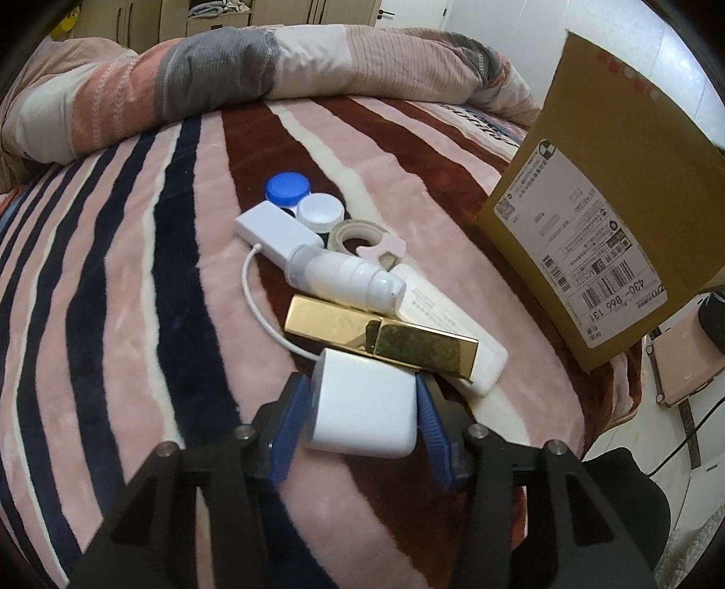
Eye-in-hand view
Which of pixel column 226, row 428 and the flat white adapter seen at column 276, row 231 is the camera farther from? The flat white adapter seen at column 276, row 231.
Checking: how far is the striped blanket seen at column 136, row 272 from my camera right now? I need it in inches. 5 inches.
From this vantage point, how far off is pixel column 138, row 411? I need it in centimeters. 9 centimeters.
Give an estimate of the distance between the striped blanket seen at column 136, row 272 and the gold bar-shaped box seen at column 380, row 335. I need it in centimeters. 16 centimeters.
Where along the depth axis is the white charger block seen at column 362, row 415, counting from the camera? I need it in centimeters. 10 centimeters.
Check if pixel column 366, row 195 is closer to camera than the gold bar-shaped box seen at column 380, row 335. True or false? False.
